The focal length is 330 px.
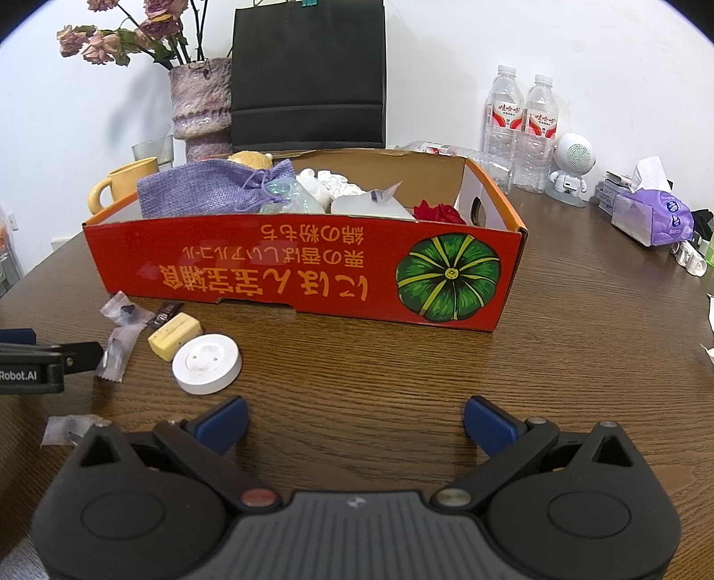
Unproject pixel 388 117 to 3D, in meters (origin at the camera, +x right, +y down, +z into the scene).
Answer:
(0.057, -0.373, 0.523)

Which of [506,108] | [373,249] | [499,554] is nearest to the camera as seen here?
[499,554]

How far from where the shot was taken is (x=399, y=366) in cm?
18.1

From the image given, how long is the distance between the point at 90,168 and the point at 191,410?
96.5cm

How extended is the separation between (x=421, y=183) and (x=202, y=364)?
1.005 ft

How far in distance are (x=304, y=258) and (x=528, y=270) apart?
0.204 m

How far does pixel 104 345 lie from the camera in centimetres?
18.9

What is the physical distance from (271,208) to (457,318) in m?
0.151

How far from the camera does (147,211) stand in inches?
7.31

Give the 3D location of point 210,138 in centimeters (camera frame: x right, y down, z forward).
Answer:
(-26.6, -33.2, 49.1)

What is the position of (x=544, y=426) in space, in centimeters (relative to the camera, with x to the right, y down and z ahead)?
(5.2, 2.9, 7.9)

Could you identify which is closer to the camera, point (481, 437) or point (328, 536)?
point (328, 536)

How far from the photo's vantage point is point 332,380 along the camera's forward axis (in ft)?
0.569

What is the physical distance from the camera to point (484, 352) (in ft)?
0.622

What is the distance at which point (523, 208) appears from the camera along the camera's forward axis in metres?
0.421

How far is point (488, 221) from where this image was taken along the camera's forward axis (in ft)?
0.751

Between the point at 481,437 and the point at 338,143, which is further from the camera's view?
the point at 338,143

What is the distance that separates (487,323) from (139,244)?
24.5cm

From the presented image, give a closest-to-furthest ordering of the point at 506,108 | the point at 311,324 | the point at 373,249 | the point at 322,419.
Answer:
the point at 322,419
the point at 373,249
the point at 311,324
the point at 506,108

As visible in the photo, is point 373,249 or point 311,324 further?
point 311,324

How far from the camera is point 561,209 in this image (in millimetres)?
442

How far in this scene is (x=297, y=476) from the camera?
0.425ft

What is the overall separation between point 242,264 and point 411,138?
0.489m
